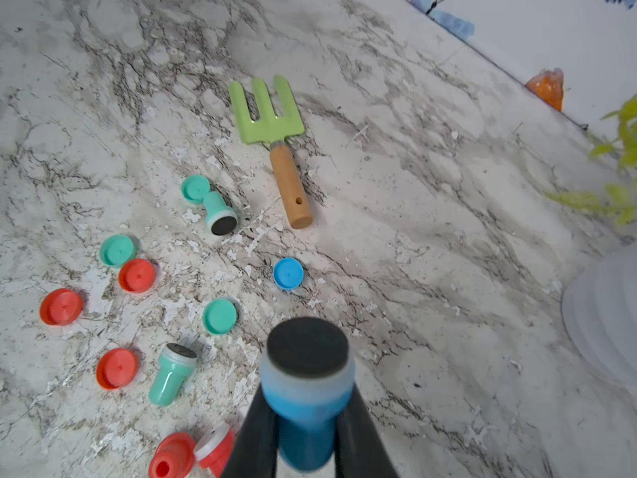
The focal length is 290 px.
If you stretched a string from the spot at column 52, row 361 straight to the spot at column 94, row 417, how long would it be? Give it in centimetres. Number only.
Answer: 5.2
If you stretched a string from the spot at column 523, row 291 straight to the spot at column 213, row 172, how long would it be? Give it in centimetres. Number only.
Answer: 32.0
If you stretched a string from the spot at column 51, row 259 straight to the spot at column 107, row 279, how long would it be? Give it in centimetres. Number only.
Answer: 5.1
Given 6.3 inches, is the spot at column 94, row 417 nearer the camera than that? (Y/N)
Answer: N
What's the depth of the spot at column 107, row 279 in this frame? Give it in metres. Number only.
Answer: 0.235
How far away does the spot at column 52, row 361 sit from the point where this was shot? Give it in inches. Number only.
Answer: 8.2
